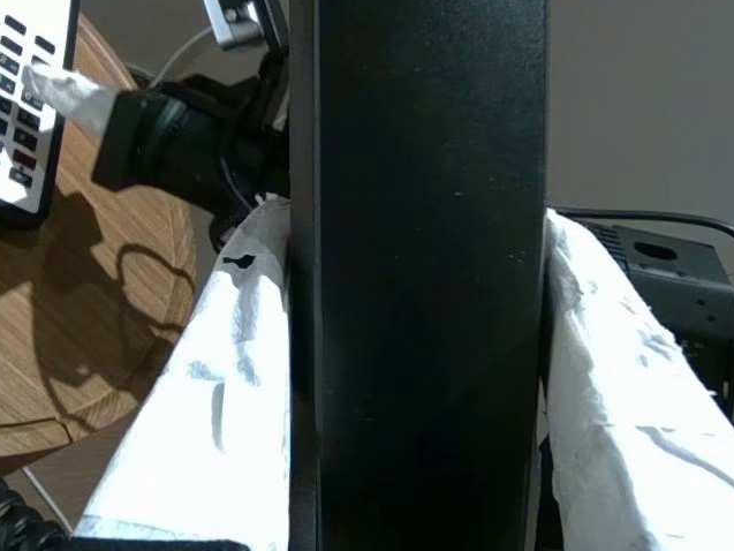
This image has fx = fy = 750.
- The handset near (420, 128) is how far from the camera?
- 11.7 cm.
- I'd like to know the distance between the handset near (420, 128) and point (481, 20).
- 1.9 cm.
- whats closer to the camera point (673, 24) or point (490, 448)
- Point (490, 448).
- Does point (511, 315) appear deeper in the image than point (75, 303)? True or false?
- False.
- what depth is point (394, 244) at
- 11.8 cm.
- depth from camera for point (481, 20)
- 11.6 cm.
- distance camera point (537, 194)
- 12.0 cm.
